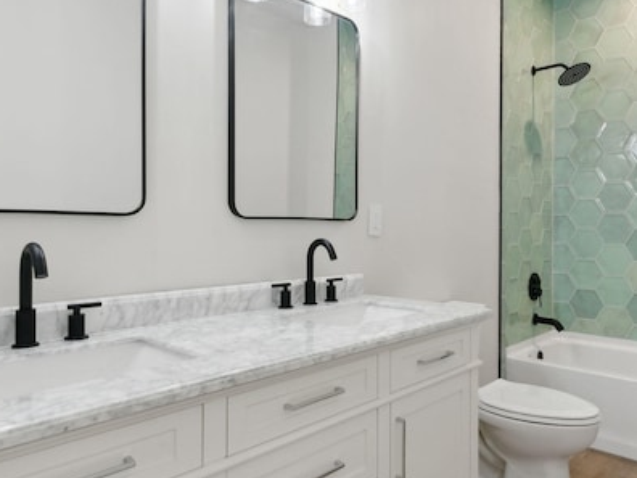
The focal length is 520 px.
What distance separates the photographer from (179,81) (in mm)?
1490

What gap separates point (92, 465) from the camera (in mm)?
796

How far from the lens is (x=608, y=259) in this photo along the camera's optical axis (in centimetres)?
302

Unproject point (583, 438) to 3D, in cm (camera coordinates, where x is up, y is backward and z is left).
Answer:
(-74, -187, -98)

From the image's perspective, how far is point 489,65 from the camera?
2.68 m

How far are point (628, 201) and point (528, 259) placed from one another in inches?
26.3

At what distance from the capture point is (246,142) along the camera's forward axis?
1649mm

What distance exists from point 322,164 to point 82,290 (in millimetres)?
910

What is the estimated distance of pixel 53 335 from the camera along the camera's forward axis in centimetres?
125

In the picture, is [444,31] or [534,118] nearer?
[444,31]

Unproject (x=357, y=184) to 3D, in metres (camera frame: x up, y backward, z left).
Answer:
(0.21, -2.02, -0.16)

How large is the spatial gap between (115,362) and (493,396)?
155 centimetres

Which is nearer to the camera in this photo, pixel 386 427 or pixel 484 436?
pixel 386 427

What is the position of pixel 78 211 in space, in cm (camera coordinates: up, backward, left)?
(7, -132, 58)

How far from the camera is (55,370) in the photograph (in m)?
1.14

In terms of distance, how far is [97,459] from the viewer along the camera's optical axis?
800 millimetres

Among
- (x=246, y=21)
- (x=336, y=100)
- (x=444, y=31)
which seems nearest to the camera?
(x=246, y=21)

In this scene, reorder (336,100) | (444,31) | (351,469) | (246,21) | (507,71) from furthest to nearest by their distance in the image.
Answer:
(507,71) > (444,31) > (336,100) > (246,21) > (351,469)

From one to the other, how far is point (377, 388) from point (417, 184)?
1.18 metres

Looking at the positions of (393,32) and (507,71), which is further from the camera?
(507,71)

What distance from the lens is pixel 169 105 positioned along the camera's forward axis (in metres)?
1.47

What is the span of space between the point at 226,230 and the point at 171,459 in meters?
0.82

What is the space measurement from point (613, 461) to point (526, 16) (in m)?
2.48
